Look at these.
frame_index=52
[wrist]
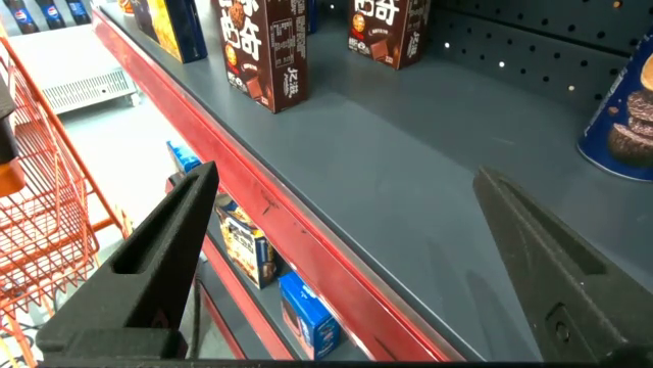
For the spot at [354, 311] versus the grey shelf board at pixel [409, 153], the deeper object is the grey shelf board at pixel [409, 153].
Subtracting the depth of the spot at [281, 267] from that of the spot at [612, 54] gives -31 centimetres.
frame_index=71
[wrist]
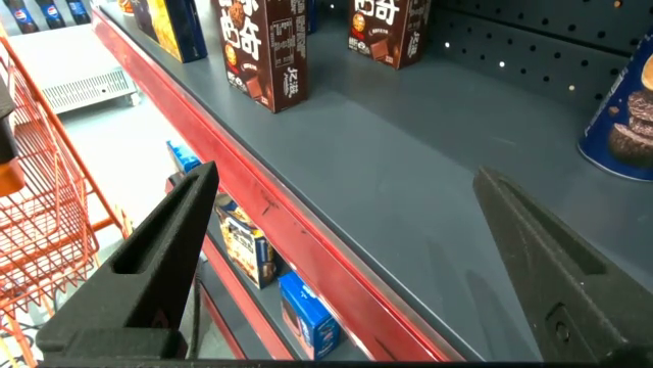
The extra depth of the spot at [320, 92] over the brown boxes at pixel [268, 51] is 7 centimetres.
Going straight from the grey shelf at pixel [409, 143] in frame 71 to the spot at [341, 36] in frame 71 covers 27 centimetres.
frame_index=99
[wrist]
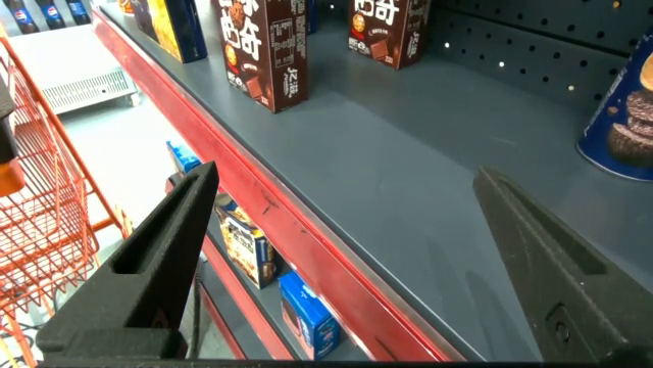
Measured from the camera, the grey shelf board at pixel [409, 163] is 29 centimetres away.
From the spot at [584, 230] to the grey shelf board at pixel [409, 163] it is 13 centimetres.
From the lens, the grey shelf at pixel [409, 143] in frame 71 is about 31 centimetres away.
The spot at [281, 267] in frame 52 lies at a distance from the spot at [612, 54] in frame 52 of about 55 centimetres.
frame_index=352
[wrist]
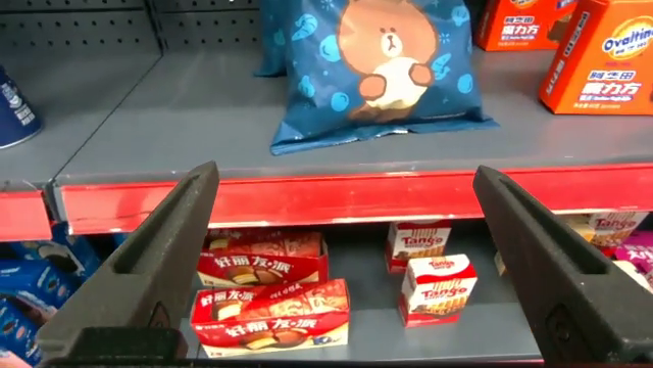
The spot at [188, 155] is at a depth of 30 centimetres.
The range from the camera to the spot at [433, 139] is 30 centimetres.
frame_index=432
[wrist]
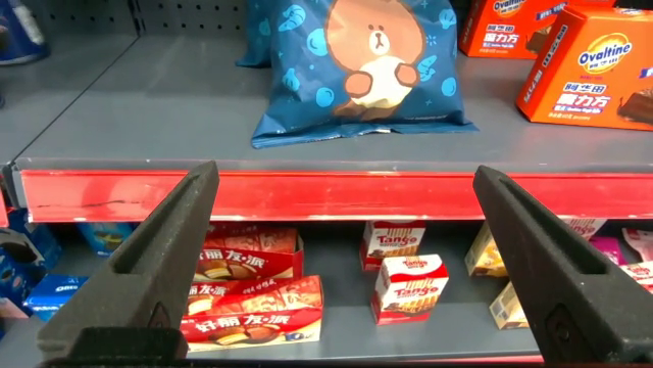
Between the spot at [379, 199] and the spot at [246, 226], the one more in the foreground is the spot at [379, 199].
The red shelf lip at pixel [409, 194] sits 28 centimetres from the camera.
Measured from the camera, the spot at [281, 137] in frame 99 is 31 centimetres away.
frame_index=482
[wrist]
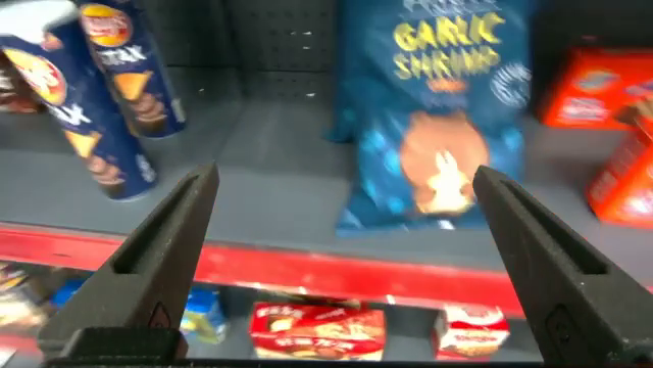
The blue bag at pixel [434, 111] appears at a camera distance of 33 centimetres.
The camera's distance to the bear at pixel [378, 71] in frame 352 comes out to 29 centimetres.
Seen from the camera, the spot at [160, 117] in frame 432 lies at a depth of 32 centimetres.
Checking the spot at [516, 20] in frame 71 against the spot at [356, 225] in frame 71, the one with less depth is the spot at [356, 225] in frame 71.
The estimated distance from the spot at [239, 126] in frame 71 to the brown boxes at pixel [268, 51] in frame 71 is 7 centimetres.
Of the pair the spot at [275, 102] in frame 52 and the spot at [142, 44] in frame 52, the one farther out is the spot at [142, 44] in frame 52.
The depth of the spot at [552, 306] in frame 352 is 8 centimetres.
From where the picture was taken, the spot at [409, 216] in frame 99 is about 25 centimetres away.
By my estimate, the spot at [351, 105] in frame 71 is 36 centimetres from the camera.
